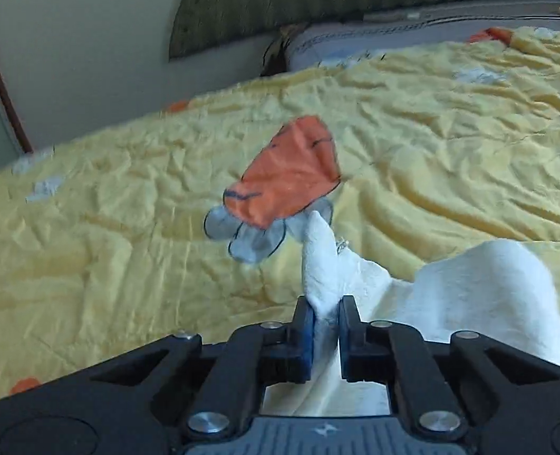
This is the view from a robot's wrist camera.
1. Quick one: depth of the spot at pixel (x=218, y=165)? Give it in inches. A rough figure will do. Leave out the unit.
15
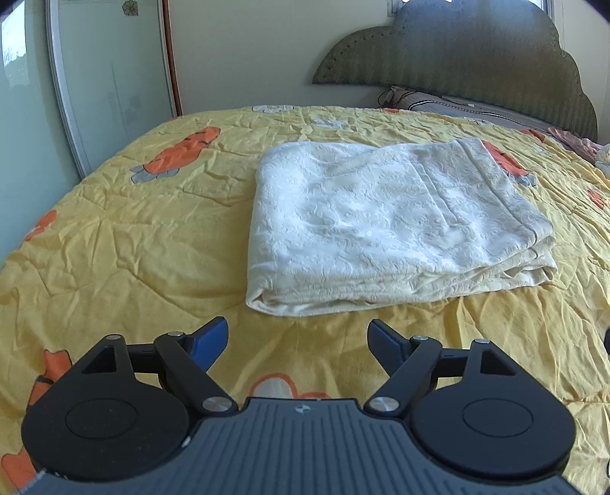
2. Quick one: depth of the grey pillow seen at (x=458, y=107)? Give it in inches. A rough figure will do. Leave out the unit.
37
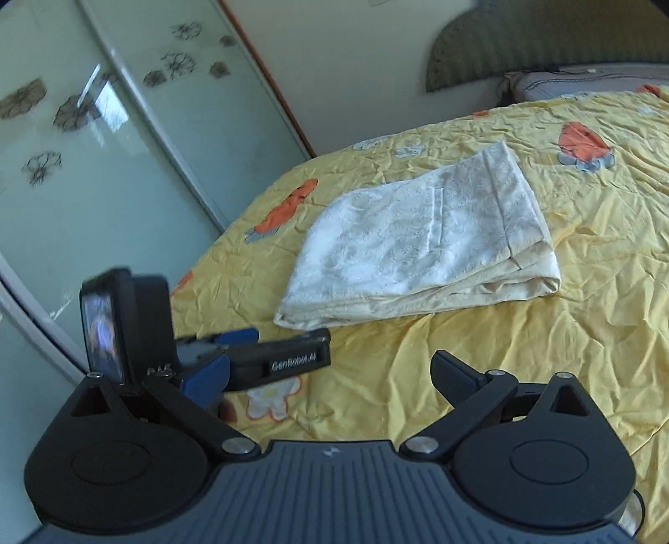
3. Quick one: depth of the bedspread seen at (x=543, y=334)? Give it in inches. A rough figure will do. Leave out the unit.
8
